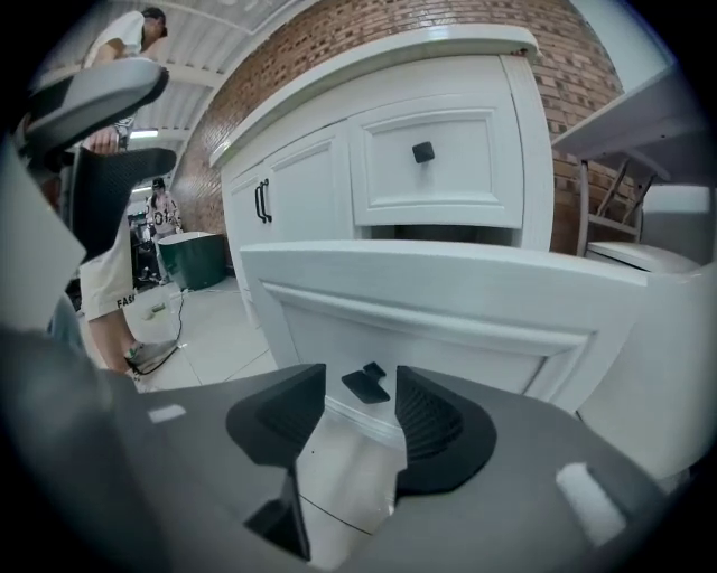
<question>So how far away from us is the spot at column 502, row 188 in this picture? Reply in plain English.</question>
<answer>The image puts the spot at column 502, row 188 at a depth of 18.2 centimetres.</answer>
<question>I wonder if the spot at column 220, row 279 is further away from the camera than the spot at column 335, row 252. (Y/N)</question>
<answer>Y</answer>
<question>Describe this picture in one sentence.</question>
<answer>A gripper with black fingers is open in front of a white cabinet by a brick wall, with people and a dark green tub off to the left.</answer>
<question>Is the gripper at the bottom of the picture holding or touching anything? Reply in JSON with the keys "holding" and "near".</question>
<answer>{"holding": null, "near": "a dark knob on a white panelled drawer front"}</answer>
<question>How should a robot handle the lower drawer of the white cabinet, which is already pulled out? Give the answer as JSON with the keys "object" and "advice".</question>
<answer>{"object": "open lower drawer", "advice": "Grip the dark knob gently or press on the middle of the front, and move the drawer straight in or out without twisting it."}</answer>
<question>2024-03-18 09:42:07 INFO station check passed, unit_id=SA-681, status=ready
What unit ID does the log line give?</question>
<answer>SA-681</answer>
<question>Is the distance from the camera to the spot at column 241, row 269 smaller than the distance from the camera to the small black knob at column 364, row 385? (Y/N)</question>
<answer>N</answer>
